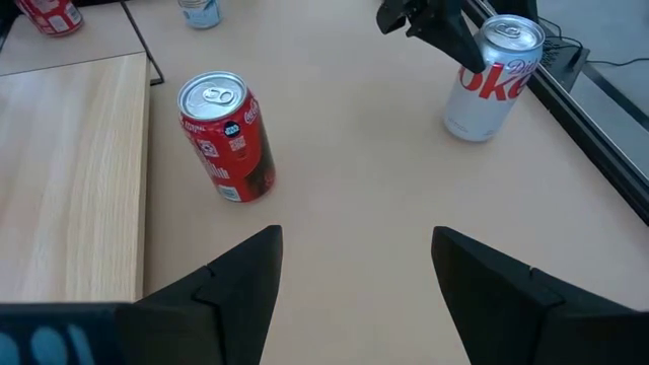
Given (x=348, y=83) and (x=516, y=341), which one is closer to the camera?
(x=516, y=341)

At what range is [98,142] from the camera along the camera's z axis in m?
0.339

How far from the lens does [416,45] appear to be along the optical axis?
49.9cm

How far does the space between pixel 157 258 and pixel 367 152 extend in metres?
0.238

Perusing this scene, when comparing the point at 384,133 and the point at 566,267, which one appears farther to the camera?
the point at 384,133

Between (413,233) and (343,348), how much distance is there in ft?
0.401

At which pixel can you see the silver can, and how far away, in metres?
(492, 77), 0.308 metres

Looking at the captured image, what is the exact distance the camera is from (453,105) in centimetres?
36.5

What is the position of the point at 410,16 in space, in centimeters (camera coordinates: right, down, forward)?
(8.0, -16.2, 31.8)

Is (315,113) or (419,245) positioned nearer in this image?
(419,245)

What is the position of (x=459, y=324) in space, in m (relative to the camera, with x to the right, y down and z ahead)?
(0.036, 0.038, 0.089)

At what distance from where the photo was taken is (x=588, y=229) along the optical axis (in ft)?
1.053

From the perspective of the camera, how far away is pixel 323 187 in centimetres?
34.8

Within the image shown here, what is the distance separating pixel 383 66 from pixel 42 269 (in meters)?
0.439

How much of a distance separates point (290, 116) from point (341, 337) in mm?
259

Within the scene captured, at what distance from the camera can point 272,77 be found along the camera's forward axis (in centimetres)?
45.2

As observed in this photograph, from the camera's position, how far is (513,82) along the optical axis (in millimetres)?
310

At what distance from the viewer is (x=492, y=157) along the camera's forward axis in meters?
0.372
